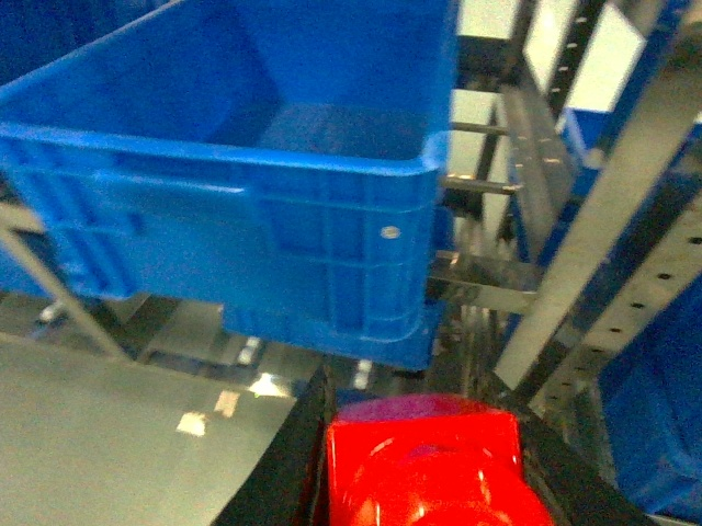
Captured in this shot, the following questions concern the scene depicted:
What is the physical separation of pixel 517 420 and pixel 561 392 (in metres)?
0.614

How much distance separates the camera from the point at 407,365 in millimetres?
805

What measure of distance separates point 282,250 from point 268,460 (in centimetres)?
24.2

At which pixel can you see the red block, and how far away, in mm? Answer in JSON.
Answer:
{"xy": [422, 466], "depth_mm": 67}

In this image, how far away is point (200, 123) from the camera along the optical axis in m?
0.566

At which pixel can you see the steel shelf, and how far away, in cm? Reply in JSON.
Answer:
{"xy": [588, 243], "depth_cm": 34.8}

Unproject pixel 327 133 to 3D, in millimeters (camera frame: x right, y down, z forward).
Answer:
(-40, -196, 612)

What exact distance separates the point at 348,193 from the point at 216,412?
0.928m

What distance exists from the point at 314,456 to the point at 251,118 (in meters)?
0.640

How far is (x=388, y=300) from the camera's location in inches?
12.72

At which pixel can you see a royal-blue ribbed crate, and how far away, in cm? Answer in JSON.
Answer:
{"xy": [253, 197], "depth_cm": 26.1}

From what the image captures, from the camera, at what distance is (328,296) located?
0.329 m

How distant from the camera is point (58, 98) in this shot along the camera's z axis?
35.3 cm

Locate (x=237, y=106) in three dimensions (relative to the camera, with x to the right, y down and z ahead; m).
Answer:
(-0.176, -0.248, 0.650)

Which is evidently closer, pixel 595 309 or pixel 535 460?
pixel 535 460

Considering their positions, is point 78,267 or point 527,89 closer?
point 78,267

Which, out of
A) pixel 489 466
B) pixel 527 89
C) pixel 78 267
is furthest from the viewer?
pixel 527 89

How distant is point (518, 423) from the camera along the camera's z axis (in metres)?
0.077

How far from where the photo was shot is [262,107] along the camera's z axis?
0.661 meters

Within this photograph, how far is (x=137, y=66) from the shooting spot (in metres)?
0.437
